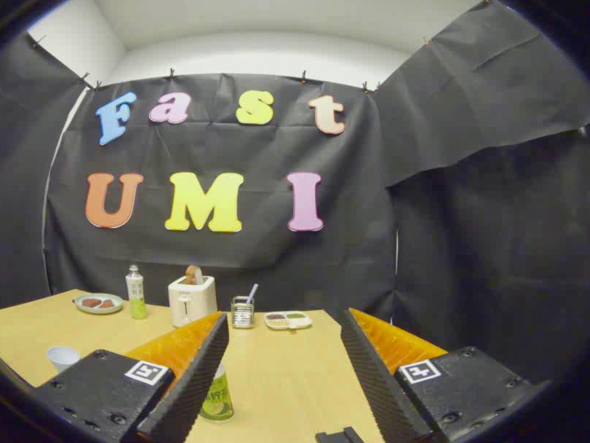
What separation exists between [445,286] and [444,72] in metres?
0.986

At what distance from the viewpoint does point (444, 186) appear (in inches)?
29.08

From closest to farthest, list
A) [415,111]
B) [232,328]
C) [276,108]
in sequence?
[232,328]
[415,111]
[276,108]

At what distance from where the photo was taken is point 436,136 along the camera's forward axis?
73.7 cm

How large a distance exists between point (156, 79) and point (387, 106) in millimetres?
1338

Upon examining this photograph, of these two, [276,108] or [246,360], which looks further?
[276,108]

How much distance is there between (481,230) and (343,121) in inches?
35.39

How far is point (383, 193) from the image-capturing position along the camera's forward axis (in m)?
1.048

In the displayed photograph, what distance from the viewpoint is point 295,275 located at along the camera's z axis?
98.8 cm

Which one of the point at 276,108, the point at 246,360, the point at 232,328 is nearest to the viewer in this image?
the point at 246,360

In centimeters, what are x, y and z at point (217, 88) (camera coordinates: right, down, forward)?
(-41.5, -82.5, 102.1)

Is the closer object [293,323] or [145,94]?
[293,323]

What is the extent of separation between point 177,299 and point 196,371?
0.632m

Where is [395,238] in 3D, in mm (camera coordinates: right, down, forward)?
(470, 92, 1025)

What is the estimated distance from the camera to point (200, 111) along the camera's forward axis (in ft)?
3.248

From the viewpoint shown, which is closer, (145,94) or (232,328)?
(232,328)

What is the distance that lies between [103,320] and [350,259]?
1.038 meters

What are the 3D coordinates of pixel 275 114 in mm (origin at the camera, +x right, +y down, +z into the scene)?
(-95, -621, 1066)

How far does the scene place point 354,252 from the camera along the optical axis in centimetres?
102.1

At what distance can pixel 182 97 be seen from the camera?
97.4 centimetres

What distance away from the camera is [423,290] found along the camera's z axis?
2.710ft

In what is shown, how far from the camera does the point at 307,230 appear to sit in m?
1.016

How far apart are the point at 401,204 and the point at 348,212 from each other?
0.812 feet
